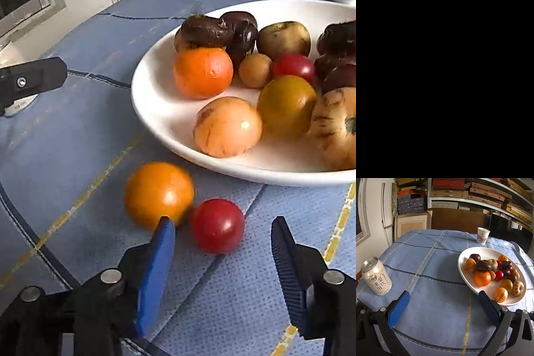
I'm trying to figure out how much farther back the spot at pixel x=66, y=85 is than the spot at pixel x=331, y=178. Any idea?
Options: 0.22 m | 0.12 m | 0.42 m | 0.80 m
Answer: 0.22 m
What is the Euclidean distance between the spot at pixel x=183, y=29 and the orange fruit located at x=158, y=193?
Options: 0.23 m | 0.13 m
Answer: 0.13 m
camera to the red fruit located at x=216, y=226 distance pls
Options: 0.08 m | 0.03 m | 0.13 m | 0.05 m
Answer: 0.13 m
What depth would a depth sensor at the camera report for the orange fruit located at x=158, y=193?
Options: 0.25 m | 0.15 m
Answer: 0.15 m
